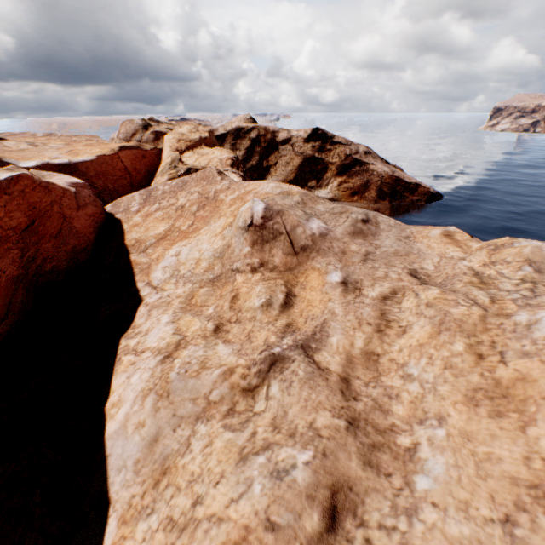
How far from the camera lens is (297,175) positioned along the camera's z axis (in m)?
42.2

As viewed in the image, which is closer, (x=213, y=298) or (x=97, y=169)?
(x=213, y=298)

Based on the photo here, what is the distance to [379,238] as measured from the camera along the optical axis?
13617 millimetres

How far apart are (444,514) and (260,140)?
4536cm

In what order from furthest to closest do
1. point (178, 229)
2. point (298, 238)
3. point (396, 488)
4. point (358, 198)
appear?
point (358, 198), point (178, 229), point (298, 238), point (396, 488)

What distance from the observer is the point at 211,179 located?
1966 centimetres

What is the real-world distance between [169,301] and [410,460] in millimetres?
11284

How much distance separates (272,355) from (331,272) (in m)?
4.78

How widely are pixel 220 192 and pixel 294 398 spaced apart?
14556 millimetres

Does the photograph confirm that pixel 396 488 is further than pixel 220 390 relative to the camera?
No

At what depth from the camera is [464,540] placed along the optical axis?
516cm

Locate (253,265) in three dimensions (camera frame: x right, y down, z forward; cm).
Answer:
(-91, -34, 1288)

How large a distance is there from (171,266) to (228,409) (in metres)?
9.50

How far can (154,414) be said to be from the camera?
8.56 meters

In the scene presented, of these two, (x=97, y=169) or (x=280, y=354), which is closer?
(x=280, y=354)

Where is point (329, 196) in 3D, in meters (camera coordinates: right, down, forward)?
(8.62, -11.61, 41.50)

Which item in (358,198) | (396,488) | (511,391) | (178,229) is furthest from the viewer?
(358,198)

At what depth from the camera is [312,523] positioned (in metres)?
5.48

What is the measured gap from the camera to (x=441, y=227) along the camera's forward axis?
1398cm

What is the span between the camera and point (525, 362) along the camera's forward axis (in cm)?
752

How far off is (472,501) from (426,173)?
2518 inches

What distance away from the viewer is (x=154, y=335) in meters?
11.5

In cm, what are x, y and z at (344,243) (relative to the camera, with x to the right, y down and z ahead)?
(345, -141, 1305)
